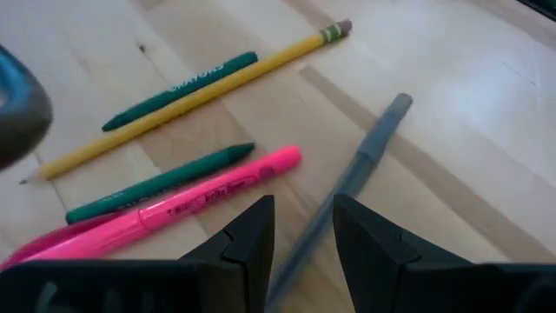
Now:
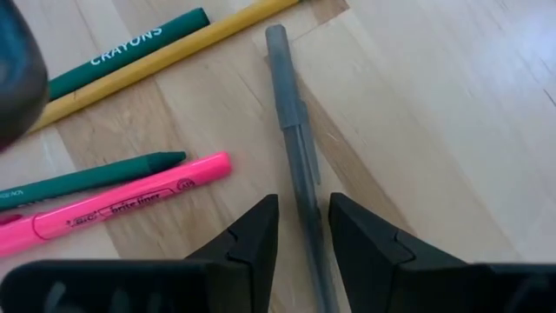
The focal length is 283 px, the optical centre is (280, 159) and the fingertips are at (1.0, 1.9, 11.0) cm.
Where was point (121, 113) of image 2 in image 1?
[193, 126]
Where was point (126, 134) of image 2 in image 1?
[200, 141]
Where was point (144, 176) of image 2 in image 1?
[227, 167]
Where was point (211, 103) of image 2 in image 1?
[269, 112]
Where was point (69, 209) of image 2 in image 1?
[168, 202]
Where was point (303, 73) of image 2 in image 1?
[345, 89]
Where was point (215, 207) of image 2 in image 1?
[292, 192]
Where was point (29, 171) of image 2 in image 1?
[120, 180]
